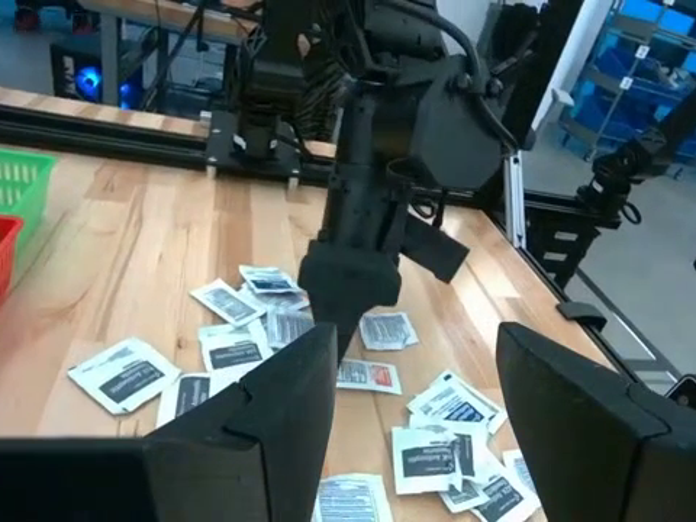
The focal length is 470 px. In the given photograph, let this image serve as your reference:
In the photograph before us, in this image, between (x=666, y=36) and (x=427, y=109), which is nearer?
(x=427, y=109)

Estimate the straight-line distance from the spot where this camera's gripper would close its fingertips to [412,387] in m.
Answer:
0.289

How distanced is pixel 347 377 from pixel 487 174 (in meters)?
0.190

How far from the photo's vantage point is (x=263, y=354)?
373mm

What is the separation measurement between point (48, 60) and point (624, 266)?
3927mm

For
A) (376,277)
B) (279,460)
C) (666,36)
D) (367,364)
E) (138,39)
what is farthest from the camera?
(666,36)

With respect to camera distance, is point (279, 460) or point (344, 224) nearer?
point (279, 460)

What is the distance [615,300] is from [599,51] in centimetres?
273.7

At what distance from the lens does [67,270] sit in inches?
16.11

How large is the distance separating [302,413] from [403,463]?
0.265 metres

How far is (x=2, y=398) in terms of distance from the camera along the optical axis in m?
0.300

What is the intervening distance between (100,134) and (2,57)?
3.262 meters

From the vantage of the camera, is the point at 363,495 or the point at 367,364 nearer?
the point at 363,495

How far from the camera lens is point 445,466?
30.7cm

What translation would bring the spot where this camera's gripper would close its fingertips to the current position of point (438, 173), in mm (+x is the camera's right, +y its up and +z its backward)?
(37, 72, -166)

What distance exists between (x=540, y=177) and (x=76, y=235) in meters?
3.533

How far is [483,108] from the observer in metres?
0.277

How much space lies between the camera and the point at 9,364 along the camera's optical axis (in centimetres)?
32.1

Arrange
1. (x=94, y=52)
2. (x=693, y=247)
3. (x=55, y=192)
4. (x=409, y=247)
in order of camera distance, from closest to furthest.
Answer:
1. (x=409, y=247)
2. (x=55, y=192)
3. (x=94, y=52)
4. (x=693, y=247)

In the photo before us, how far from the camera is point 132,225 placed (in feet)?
1.597

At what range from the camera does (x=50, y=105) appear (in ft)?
2.279

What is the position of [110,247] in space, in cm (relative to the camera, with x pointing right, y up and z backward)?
(-22.0, 1.3, -44.9)

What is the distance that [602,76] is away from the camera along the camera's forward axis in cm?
399.0

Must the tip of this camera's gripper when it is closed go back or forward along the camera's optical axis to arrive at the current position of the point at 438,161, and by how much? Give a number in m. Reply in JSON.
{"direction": "forward", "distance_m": 0.165}

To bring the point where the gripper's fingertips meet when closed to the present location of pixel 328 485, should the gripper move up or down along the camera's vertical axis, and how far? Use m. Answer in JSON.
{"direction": "down", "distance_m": 0.120}

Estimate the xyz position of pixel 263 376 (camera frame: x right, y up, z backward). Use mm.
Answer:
(-14, -19, -78)

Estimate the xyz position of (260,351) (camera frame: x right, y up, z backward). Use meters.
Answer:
(-0.068, -0.071, -0.374)
